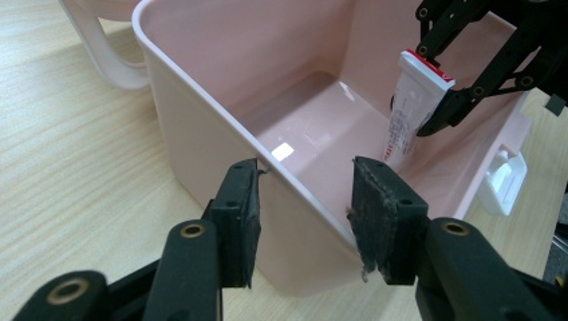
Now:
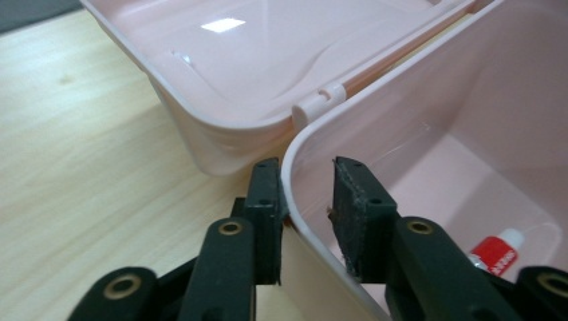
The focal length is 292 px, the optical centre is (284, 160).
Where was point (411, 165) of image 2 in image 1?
[305, 101]
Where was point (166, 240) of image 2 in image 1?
[77, 152]
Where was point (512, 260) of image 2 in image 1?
hidden
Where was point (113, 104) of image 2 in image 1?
[27, 43]
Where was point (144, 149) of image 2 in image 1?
[58, 81]
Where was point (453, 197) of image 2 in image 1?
[337, 125]
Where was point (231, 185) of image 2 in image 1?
[143, 112]
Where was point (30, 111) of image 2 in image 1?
out of view
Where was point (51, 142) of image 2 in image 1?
out of view
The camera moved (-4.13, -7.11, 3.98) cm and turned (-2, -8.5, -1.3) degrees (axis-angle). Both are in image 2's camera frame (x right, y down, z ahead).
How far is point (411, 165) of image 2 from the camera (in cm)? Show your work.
Match in image 1: (305, 101)
Lens distortion: small
Corrected for the turn = (305, 101) rotated by (2, 8.5, 1.3) degrees = (351, 90)
Parallax in y = 90 - 165 = -75 px
Pixels from centre = 90 - 160 = -70 px
Depth = (focal length · move down - pixels from centre · move ahead) / parallax = (292 · (-7.11) - (-70) · 3.98) / (-75) = (-2076.12 - (-278.6)) / (-75) = -1797.52 / (-75) = 24.0 cm
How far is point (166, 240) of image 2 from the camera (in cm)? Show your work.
Match in image 1: (77, 152)
Lens distortion: small
Corrected for the turn = (77, 152) rotated by (2, 8.5, 1.3) degrees = (136, 139)
Parallax in y = 139 - 240 = -101 px
Pixels from centre = 139 - 160 = -21 px
Depth = (focal length · move down - pixels from centre · move ahead) / parallax = (292 · (-7.11) - (-21) · 3.98) / (-101) = (-2076.12 - (-83.58)) / (-101) = -1992.54 / (-101) = 19.7 cm
